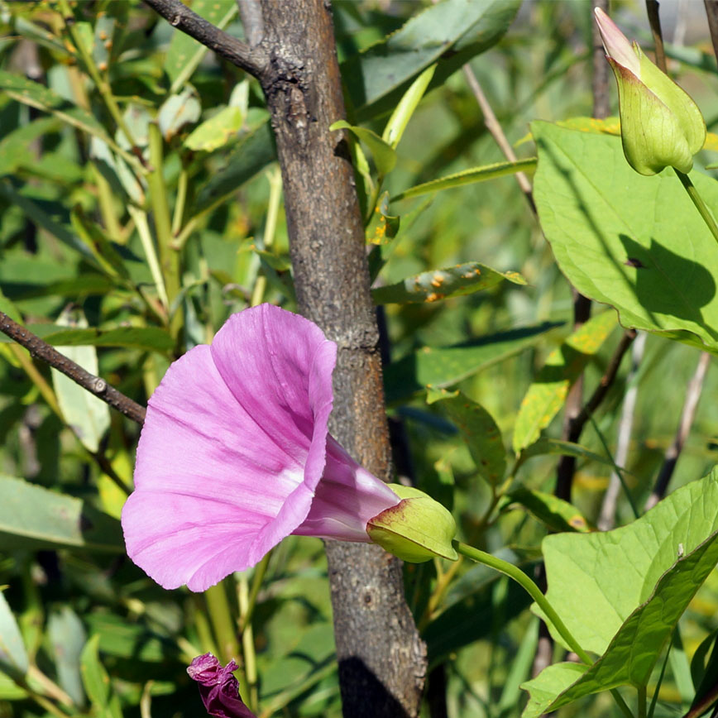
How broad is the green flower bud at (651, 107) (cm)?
1.3 cm
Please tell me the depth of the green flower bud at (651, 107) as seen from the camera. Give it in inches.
9.8 in
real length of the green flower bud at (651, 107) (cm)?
3.4 cm
